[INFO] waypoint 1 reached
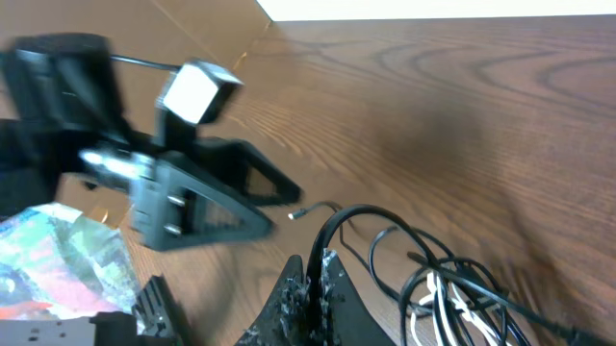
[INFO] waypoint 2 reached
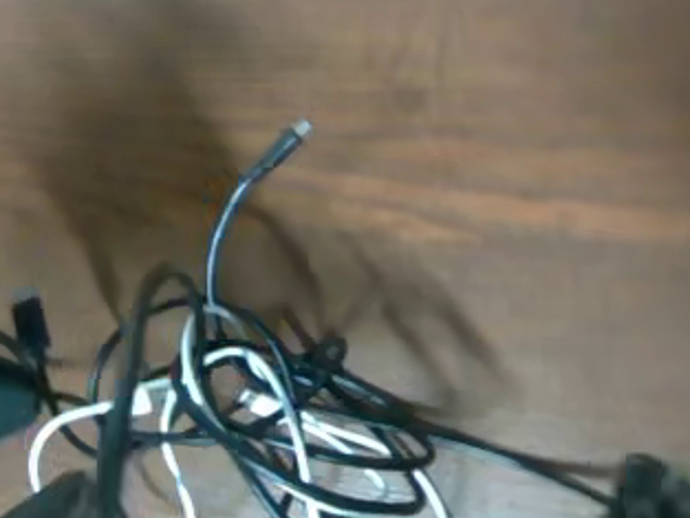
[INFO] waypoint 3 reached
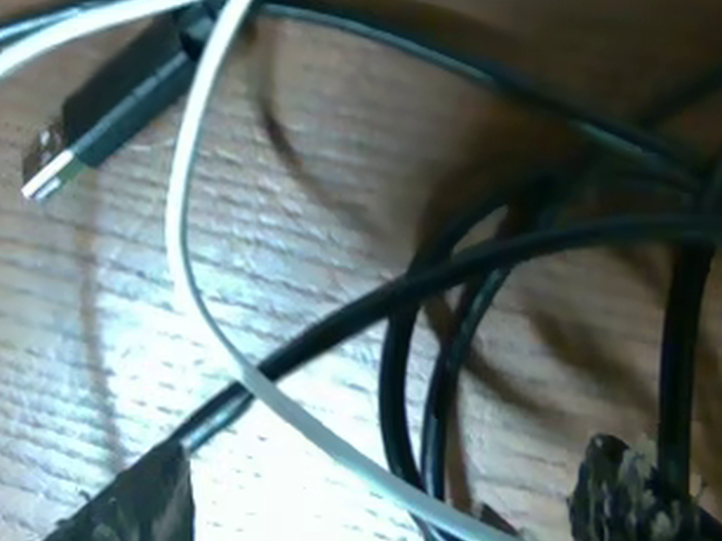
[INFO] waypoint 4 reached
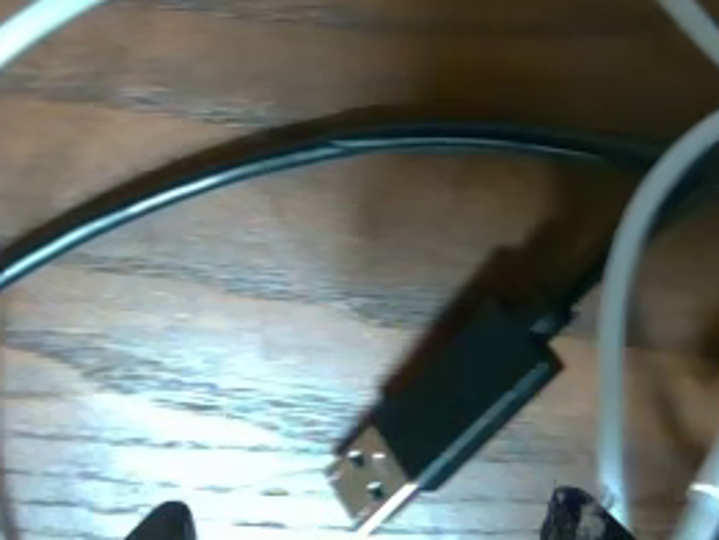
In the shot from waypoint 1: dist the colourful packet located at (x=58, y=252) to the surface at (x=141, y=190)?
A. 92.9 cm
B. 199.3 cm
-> A
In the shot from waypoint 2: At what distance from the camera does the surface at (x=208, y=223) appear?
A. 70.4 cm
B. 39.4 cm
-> B
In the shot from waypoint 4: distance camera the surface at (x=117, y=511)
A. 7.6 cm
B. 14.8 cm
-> B
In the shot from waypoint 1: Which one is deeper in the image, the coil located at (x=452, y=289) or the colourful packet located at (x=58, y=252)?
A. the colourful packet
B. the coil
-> A
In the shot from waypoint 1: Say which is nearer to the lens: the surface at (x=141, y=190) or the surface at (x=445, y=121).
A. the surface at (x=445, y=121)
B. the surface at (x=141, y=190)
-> B
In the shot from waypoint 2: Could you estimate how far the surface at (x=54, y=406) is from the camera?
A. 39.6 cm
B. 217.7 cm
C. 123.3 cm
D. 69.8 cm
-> A
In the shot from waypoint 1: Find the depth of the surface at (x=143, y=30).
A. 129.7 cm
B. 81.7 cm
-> B
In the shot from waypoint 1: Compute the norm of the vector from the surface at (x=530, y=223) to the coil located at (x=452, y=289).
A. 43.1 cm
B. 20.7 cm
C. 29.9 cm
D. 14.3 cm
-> D
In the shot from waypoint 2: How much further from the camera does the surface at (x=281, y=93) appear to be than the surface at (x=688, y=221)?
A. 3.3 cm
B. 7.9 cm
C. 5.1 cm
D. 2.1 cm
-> B
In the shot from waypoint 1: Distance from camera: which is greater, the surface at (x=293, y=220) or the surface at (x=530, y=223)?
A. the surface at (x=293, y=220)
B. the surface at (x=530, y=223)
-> A
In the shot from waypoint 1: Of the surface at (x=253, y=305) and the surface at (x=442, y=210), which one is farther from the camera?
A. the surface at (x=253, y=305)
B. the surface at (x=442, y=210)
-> A
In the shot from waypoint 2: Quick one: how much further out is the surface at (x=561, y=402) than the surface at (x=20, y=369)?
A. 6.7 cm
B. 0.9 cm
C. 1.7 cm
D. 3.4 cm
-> A
